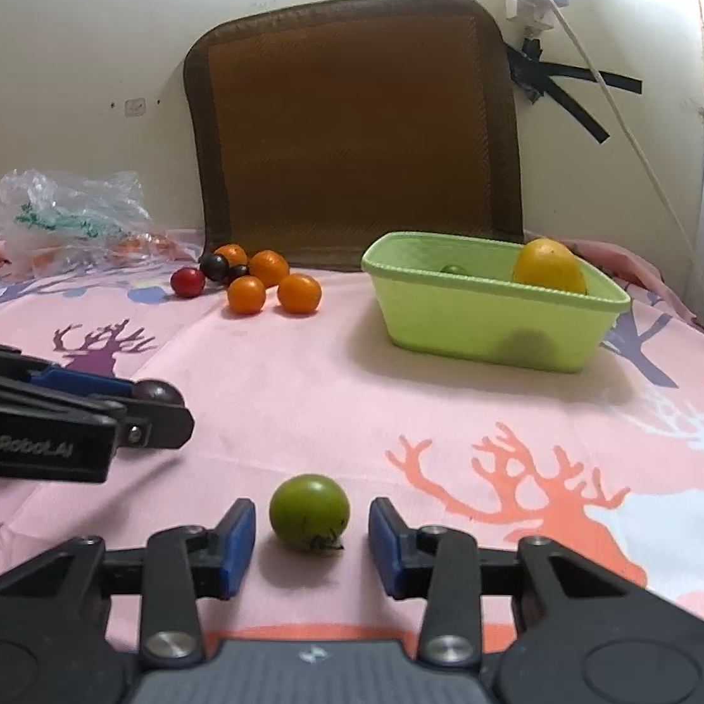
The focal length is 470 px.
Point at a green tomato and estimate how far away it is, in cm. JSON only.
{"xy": [309, 513], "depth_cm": 13.7}
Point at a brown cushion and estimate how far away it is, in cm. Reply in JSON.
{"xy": [353, 125], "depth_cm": 46.3}
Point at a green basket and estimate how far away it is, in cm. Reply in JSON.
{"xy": [492, 328], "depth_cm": 25.5}
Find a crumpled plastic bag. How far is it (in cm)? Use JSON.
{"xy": [68, 211], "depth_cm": 50.3}
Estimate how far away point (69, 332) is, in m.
0.331
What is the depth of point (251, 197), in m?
0.536
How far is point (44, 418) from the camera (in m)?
0.110
